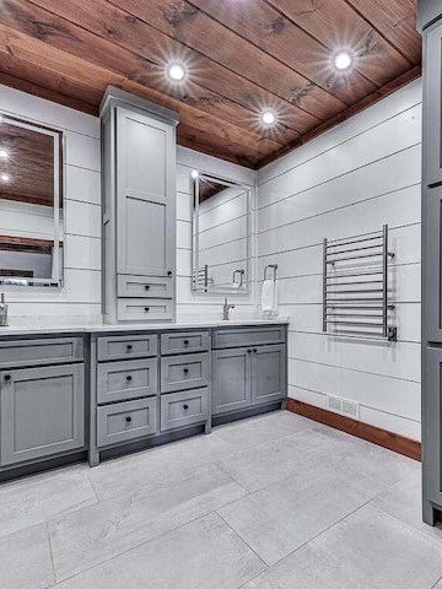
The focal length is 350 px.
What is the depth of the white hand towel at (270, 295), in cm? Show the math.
Edges: (269, 279), (269, 312)
True size ≈ 32.1 cm
Size in the image = 312 - 279 = 33 px
Depth = focal length · true size / size in the image = 350 · 32.1 / 33 = 340.5 cm
